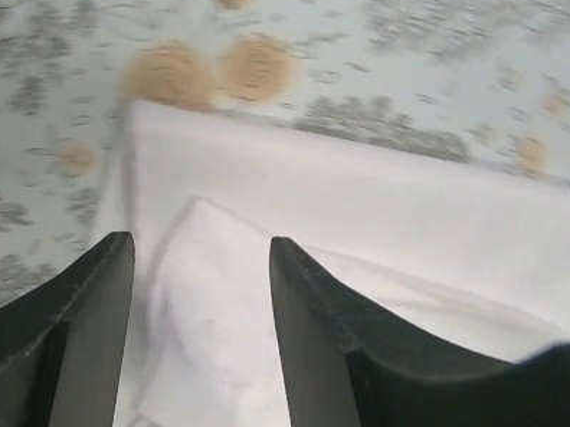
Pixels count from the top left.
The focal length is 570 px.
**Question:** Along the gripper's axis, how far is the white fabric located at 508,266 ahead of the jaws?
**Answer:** about 60 millimetres

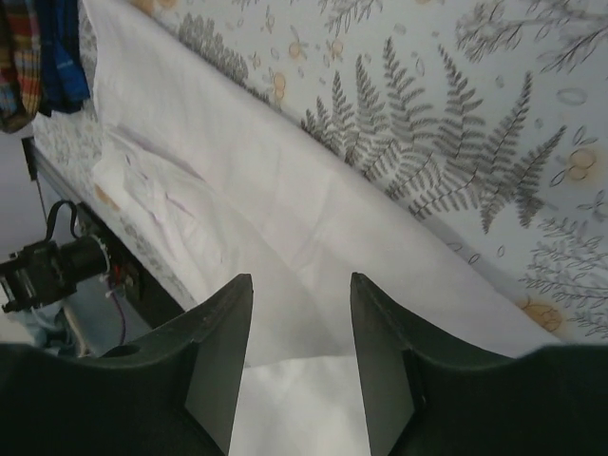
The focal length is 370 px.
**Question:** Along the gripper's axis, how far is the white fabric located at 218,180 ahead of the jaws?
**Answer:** about 157 millimetres

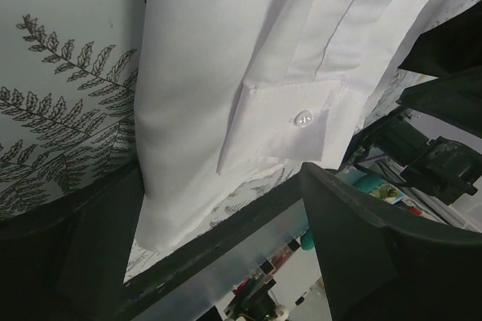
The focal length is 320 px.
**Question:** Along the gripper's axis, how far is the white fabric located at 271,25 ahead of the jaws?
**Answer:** about 40 millimetres

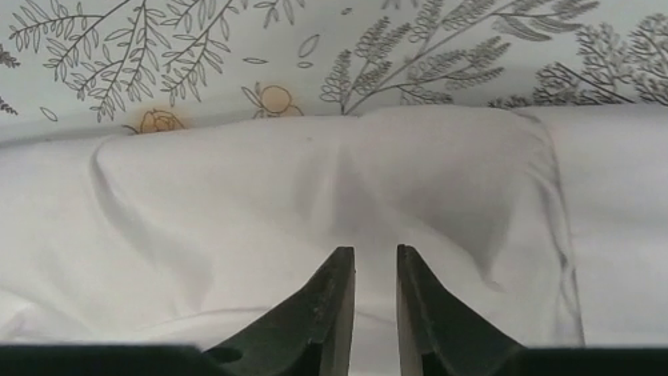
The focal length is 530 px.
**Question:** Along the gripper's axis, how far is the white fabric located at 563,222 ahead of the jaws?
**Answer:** about 19 millimetres

